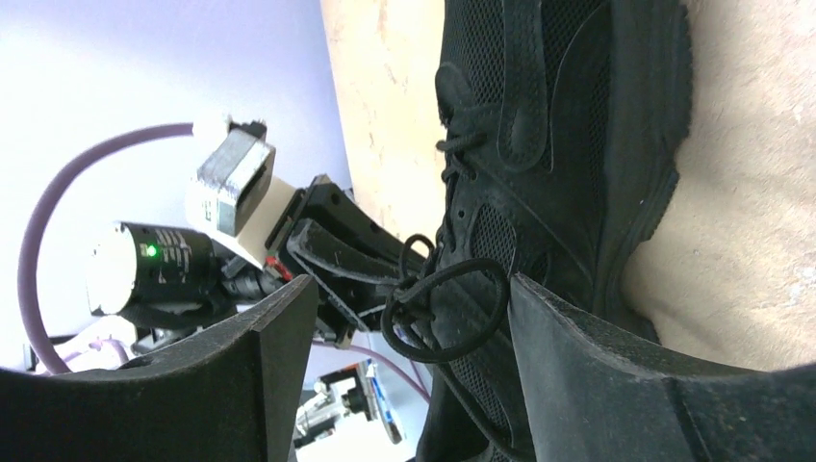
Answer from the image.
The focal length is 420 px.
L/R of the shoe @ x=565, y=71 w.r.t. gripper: Right.
